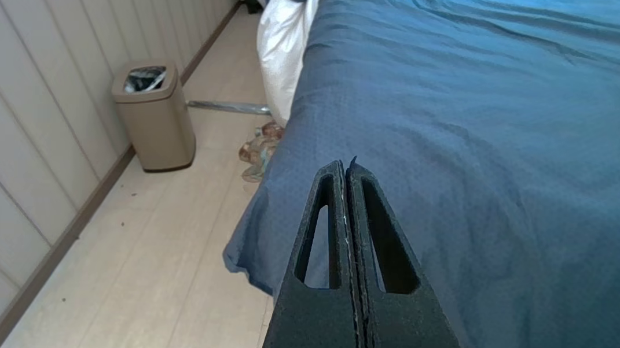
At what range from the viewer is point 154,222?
1029mm

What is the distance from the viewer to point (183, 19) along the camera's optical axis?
4.916 ft

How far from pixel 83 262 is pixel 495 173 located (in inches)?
38.66

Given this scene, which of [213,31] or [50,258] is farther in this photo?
[213,31]

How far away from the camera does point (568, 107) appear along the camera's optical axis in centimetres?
44.5

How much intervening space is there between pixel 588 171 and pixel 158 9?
1354 mm

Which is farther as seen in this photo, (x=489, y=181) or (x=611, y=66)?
(x=611, y=66)

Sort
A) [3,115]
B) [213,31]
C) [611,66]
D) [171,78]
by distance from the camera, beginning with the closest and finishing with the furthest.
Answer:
[611,66] → [3,115] → [171,78] → [213,31]

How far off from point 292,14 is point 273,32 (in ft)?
0.212

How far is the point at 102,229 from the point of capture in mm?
1016

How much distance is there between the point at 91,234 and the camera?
3.289 feet

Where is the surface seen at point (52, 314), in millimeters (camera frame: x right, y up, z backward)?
(-601, -329, -858)

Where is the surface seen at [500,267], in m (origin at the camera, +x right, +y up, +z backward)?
(0.191, -0.095, -0.370)

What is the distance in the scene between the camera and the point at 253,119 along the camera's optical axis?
1.348m

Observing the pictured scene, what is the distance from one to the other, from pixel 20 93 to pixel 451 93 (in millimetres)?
877

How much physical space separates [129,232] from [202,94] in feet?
2.222

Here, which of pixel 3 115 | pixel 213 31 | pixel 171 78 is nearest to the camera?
pixel 3 115

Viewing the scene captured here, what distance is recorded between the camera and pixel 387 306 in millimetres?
75

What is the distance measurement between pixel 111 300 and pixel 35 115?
0.460m

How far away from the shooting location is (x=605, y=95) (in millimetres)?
463

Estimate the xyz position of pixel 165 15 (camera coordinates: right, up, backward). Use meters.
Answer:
(-0.519, 0.569, -1.361)

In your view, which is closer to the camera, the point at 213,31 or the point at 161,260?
the point at 161,260

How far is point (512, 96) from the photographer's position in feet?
1.506
